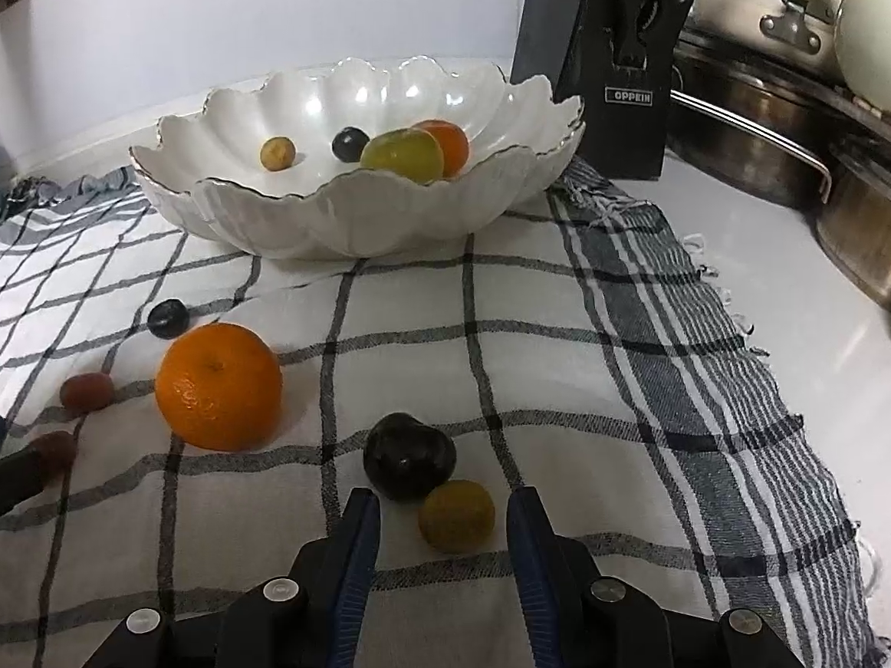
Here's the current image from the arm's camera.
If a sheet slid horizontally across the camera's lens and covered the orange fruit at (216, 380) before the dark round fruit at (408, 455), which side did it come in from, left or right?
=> left
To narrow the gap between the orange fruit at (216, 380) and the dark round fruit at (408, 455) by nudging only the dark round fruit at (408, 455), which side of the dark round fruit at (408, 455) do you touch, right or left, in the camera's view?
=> right
